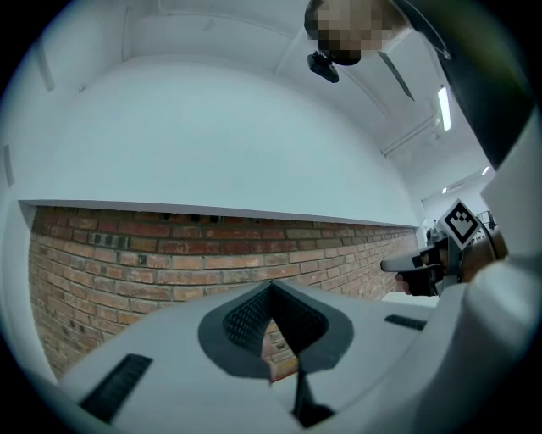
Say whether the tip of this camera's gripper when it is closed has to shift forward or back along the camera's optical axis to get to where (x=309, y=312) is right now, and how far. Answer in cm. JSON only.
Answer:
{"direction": "back", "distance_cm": 4.6}

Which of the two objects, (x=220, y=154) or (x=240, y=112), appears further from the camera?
(x=240, y=112)

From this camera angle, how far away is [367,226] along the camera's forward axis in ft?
3.18

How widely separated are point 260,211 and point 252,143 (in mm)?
303

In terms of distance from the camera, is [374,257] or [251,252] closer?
[251,252]

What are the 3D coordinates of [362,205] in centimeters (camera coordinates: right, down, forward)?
(60.1, -7.8, 74.2)

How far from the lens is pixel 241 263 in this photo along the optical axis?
0.49m

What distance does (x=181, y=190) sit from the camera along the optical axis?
1.088ft

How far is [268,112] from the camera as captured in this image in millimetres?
625

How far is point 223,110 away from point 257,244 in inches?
25.94

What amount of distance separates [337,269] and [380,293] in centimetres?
70.2

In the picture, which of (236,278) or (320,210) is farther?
(320,210)

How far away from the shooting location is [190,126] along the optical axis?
1.305 feet

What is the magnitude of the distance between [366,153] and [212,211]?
169.4cm

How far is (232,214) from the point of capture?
1.414 feet

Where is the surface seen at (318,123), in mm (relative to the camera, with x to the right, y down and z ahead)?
(386, -761, 864)

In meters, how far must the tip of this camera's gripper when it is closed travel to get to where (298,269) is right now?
0.53

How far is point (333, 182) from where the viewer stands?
65.7 centimetres

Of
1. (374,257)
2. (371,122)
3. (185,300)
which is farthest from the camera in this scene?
(371,122)

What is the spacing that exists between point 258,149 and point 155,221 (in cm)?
50.3

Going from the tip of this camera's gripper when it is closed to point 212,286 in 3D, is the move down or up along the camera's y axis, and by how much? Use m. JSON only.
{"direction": "down", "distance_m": 0.204}

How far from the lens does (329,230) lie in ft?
2.44

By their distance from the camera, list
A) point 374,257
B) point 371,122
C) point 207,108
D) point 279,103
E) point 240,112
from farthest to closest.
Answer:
point 371,122 > point 374,257 > point 279,103 > point 240,112 > point 207,108

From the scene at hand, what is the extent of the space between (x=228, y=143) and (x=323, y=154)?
1.868 feet

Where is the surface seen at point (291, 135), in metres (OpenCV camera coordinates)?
(0.115, -0.456, 0.635)

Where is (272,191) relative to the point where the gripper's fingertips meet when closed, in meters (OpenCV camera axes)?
(-0.004, -0.146, 0.354)

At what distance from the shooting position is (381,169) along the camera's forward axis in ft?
4.39
